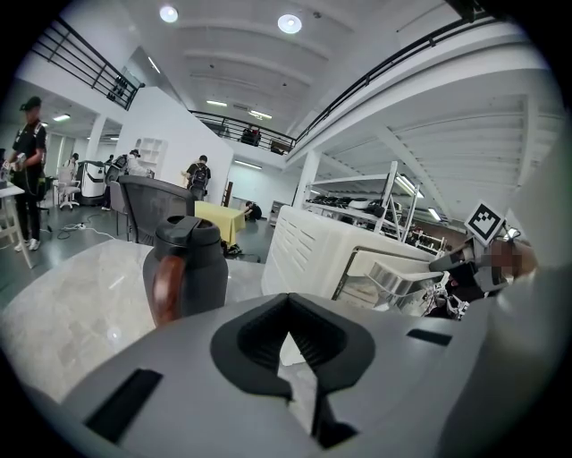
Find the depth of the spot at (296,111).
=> 498.3 cm
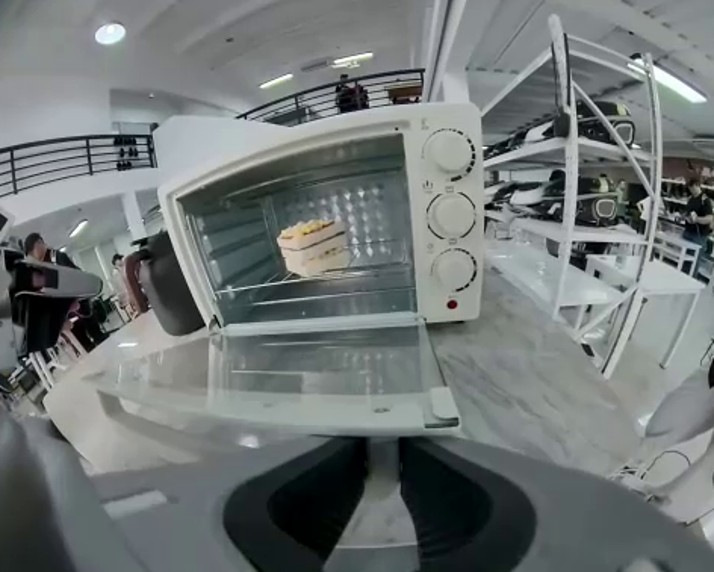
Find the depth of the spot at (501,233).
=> 263.7 cm
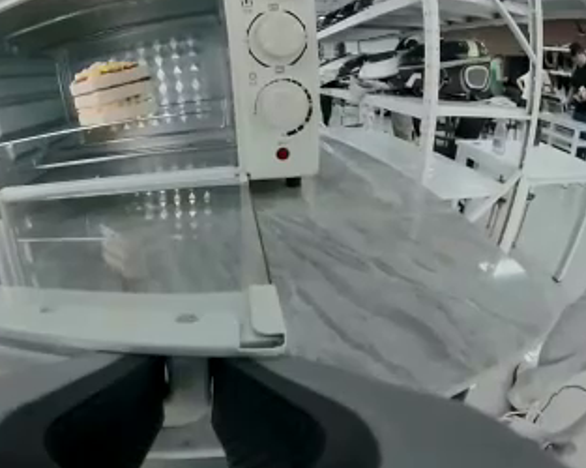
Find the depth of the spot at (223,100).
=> 44.2 cm
